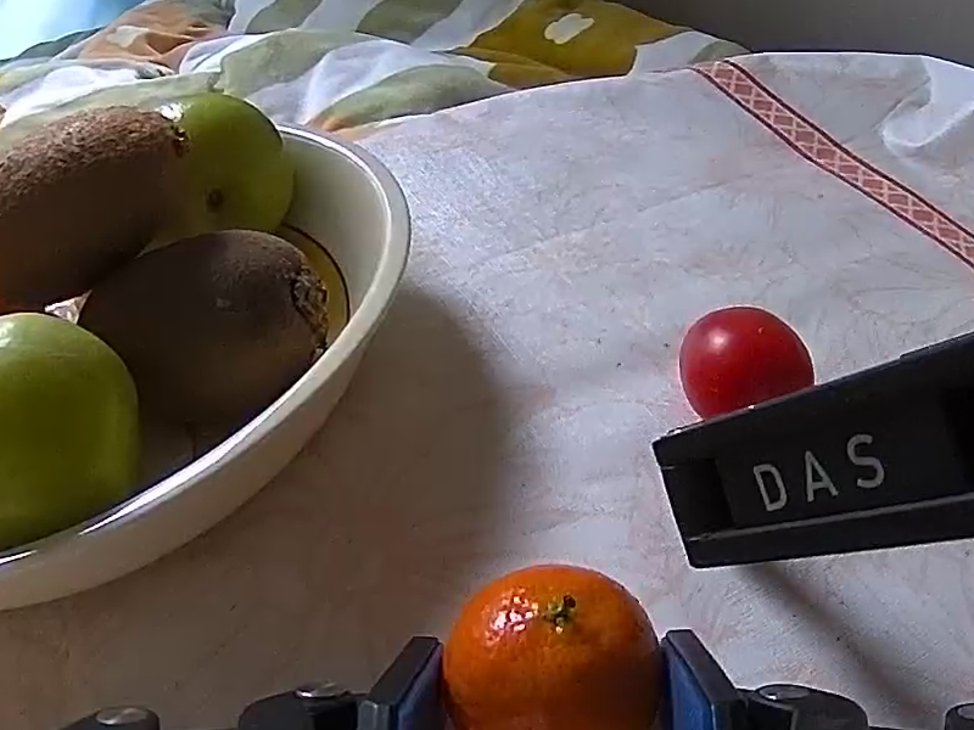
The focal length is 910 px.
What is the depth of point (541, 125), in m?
0.34
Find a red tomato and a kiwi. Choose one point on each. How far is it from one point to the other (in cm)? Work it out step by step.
Red tomato: pixel (740, 358), depth ≈ 20.4 cm
Kiwi: pixel (78, 192), depth ≈ 18.8 cm
Gap across the image ≈ 16.0 cm
Depth gap = 20.4 − 18.8 = 1.6 cm
Distance = √(gap across the image² + depth gap²) = √(16.0² + 1.6²) = 16.1 cm
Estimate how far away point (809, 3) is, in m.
0.93
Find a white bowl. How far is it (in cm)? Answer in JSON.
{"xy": [348, 203], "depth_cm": 25.3}
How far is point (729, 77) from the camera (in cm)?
35.1
